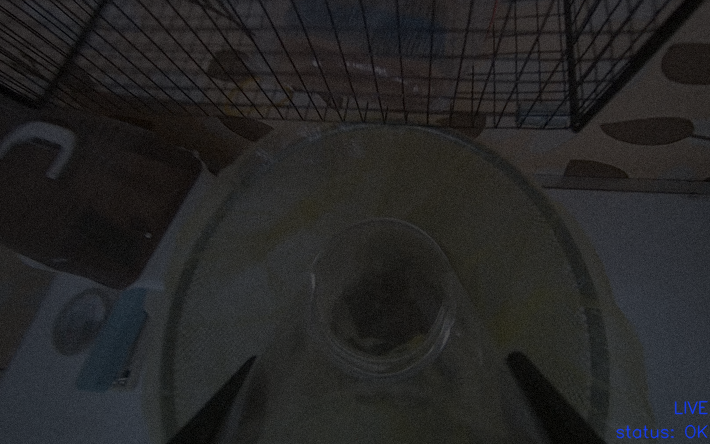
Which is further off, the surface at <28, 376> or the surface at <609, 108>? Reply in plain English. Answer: Looks like the surface at <28, 376>.
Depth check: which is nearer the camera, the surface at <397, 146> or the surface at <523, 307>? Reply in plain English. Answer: It looks like the surface at <523, 307> is nearer.
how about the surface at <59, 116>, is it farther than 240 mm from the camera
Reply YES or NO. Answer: YES
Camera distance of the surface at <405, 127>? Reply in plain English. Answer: Somewhere near 219 mm.
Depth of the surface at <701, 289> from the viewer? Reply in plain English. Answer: It's roughly 359 mm from the lens.
